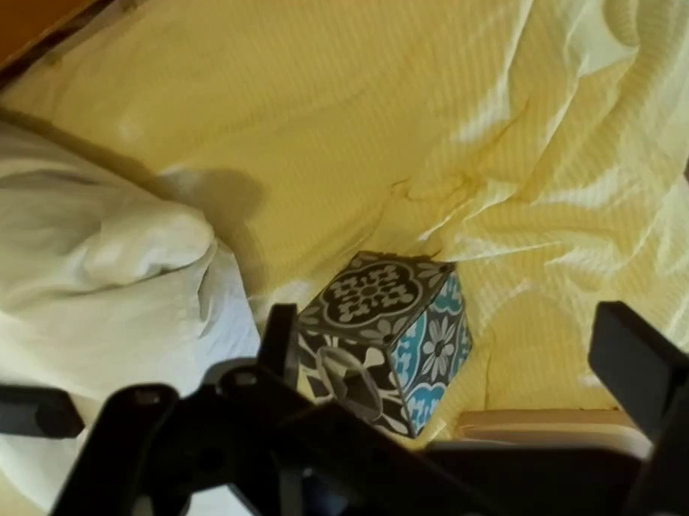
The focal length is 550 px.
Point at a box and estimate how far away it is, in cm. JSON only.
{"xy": [395, 332], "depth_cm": 44.9}
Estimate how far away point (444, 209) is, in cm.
46.4
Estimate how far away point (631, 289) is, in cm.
50.9
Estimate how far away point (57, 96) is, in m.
0.58
